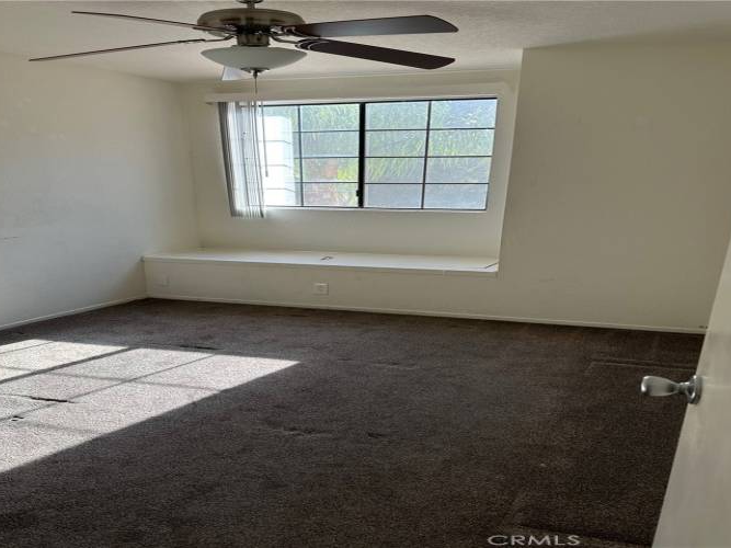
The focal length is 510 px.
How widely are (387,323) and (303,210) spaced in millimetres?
1712

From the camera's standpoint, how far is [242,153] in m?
5.02

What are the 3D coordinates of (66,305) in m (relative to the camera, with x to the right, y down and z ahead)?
(-2.60, 0.27, 4.26)

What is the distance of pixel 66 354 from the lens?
132 inches

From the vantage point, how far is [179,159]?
17.0 ft

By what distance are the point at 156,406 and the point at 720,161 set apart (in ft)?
13.1

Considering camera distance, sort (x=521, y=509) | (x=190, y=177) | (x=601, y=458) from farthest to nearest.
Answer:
(x=190, y=177) > (x=601, y=458) > (x=521, y=509)

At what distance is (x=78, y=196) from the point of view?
13.9 feet

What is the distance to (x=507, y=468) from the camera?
218 centimetres

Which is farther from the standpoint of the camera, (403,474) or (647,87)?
(647,87)

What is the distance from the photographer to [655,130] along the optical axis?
371 centimetres

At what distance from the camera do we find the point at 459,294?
428cm

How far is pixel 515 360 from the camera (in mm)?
3403

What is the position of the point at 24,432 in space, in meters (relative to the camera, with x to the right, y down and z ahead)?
(-1.64, 0.76, 2.35)

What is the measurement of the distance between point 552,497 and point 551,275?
2393 mm

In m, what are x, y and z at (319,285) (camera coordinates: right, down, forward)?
(-0.42, 0.10, 4.53)

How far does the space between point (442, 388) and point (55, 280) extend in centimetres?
333

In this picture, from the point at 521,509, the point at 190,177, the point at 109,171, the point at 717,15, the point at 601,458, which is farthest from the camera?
the point at 190,177

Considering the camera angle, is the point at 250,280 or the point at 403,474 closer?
the point at 403,474

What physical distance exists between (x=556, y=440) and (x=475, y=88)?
311 centimetres

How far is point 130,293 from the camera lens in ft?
15.8

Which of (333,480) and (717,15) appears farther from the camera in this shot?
(717,15)

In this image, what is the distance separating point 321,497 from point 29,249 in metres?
3.36
